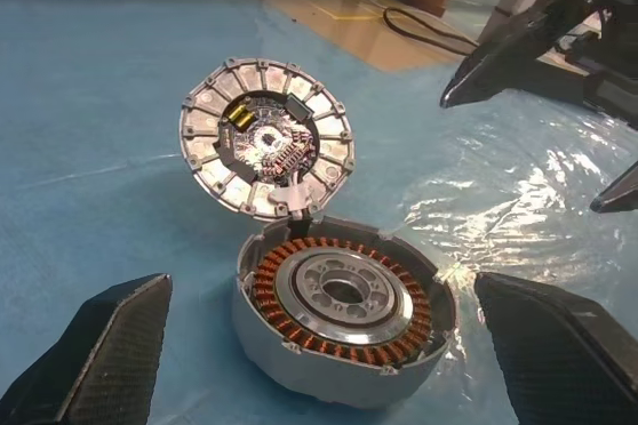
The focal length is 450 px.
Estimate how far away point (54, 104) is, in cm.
30.5
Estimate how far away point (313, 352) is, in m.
0.16
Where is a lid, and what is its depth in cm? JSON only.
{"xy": [265, 134], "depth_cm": 23.6}
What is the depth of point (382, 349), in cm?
17.1
